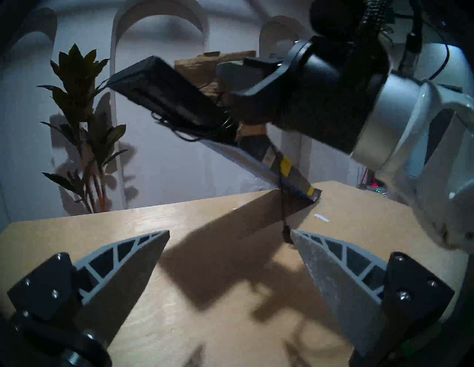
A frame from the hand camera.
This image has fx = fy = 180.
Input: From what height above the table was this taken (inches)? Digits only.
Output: 8.6
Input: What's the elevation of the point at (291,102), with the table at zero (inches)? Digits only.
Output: 9.4
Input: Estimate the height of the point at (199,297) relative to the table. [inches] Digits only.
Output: 0.0
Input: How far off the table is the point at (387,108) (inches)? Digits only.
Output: 9.2
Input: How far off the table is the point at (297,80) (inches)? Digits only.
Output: 9.9
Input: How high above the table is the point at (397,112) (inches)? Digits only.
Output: 9.2
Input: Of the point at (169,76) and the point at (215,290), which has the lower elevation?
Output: point at (215,290)
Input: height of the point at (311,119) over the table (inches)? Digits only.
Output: 8.9
